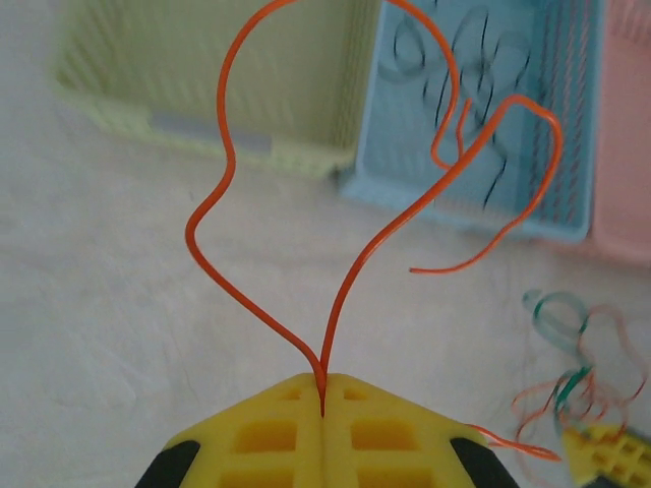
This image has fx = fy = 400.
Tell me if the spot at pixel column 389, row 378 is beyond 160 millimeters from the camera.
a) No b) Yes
b
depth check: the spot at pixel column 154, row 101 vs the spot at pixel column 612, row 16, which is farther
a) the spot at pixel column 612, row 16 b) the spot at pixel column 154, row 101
a
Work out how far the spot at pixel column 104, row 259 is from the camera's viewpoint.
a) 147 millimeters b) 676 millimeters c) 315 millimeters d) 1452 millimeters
c
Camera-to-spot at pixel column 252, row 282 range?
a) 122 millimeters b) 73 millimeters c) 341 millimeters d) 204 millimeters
c
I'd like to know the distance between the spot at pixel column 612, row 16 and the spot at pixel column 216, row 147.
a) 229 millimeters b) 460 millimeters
b
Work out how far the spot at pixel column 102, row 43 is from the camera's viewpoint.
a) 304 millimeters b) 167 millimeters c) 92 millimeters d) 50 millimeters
a
